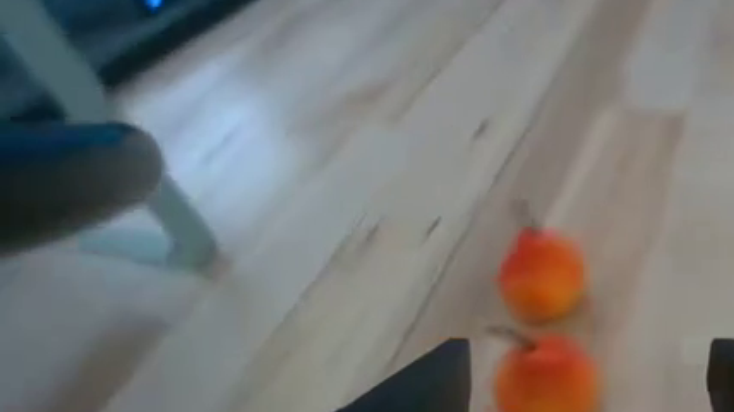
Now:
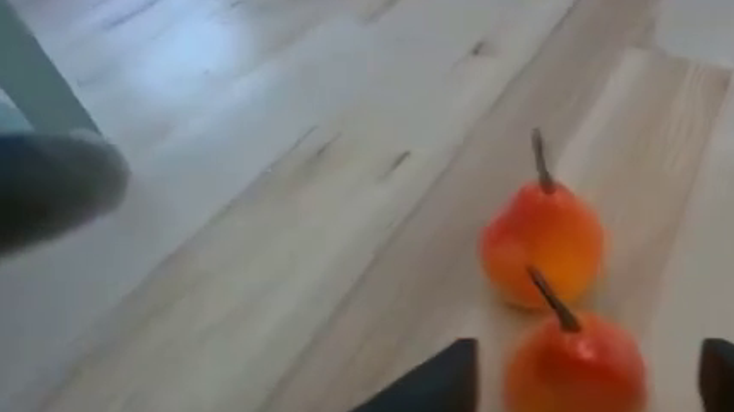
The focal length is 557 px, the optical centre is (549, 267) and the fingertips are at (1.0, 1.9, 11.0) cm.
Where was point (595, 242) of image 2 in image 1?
[577, 267]
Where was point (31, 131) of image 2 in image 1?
[175, 251]
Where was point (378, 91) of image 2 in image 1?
[408, 177]
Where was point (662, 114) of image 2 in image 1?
[630, 157]
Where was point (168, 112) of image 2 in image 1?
[256, 221]
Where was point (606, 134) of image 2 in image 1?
[587, 182]
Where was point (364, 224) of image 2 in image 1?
[412, 280]
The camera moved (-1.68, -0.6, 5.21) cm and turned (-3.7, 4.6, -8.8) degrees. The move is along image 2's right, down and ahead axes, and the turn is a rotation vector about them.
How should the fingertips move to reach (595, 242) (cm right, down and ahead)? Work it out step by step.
Same point in image 1: (577, 267)
Lens distortion: small
Without the rotation = (577, 267) rotated by (3.7, -4.6, 8.8) degrees = (535, 232)
Disparity in x = 535 - 595 = -60 px
Pixels from centre = 535 - 549 = -14 px
Depth = (focal length * move right - pixels from centre * move ahead) / disparity = (557 * (-1.68) - (-14) * 5.21) / (-60) = (-935.76 - (-72.94)) / (-60) = -862.82 / (-60) = 14.4 cm
Right of the camera = (x - centre x) * depth / focal length = (595 - 549) * 14.4 / 557 = 1.2 cm
Down from the camera = (y - centre y) * depth / focal length = (242 - 267) * 14.4 / 557 = -0.6 cm
From the fingertips = (right, down, depth) - fingertips = (1.2, -0.6, 14.4) - (1.0, 1.9, 11.0) = (0.2, -2.5, 3.4) cm
Between the fingers? no
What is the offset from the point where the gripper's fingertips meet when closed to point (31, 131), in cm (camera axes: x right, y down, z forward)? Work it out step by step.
Same point in image 1: (175, 251)
Lens distortion: small
Without the rotation = (175, 251) rotated by (3.7, -4.6, 8.8) degrees = (114, 148)
Disparity in x = 114 - 31 = 83 px
Pixels from centre = 114 - 549 = -435 px
Depth = (focal length * move right - pixels from centre * move ahead) / disparity = (557 * (-1.68) - (-435) * 5.21) / 83 = (-935.76 - (-2266.35)) / 83 = 1330.59 / 83 = 16.0 cm
Right of the camera ≈ -15.1 cm
Down from the camera ≈ -3.9 cm
From the fingertips = (right, down, depth) - fingertips = (-15.1, -3.9, 16.0) - (1.0, 1.9, 11.0) = (-16.1, -5.8, 5.0) cm
Between the fingers? no
